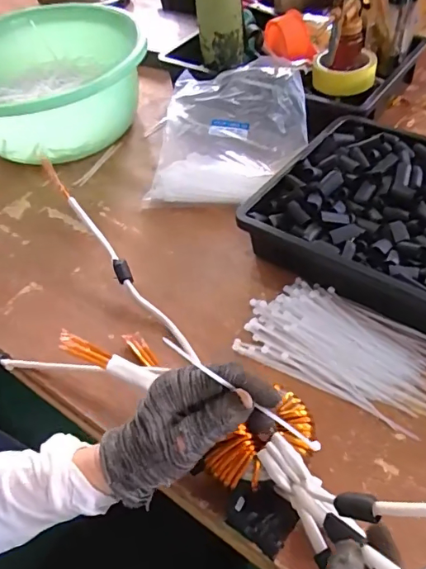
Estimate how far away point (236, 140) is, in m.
0.614
